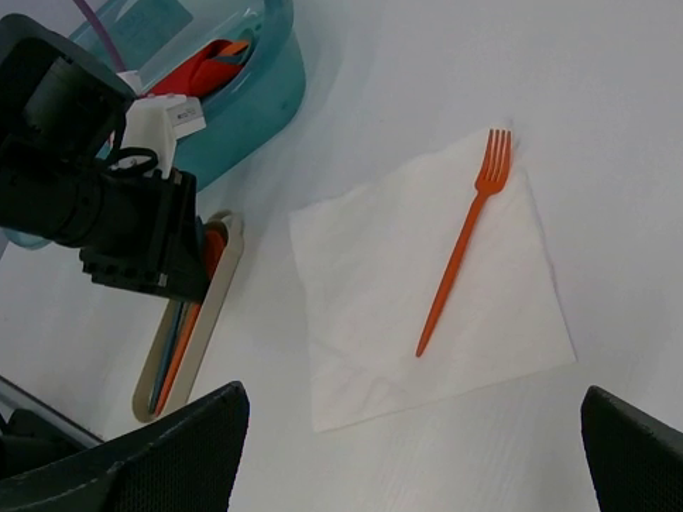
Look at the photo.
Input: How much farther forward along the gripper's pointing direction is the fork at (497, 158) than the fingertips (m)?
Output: around 0.276 metres
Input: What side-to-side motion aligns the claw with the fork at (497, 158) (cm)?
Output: right by 5.7 centimetres
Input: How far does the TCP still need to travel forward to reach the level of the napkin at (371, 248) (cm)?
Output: around 25.1 centimetres
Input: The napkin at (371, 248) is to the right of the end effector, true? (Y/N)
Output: N
